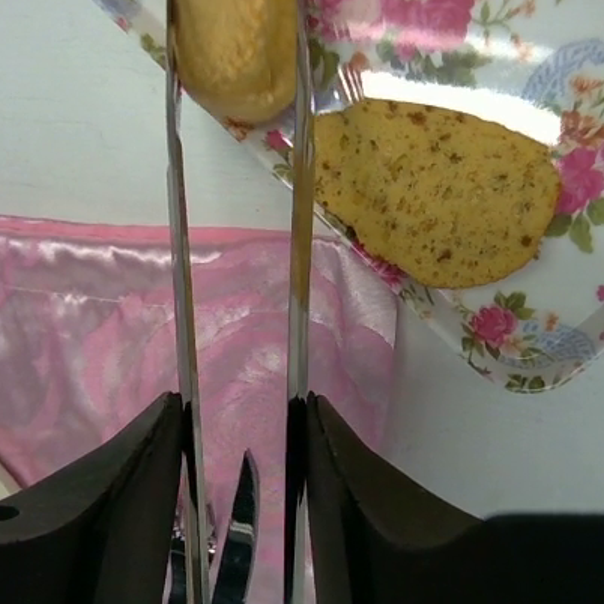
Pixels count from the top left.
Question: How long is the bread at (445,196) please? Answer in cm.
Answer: 8.8

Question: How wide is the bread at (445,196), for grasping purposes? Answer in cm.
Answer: 5.8

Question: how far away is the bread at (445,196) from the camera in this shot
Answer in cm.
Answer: 21.3

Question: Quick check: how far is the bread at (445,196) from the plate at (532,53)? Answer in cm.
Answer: 6.2

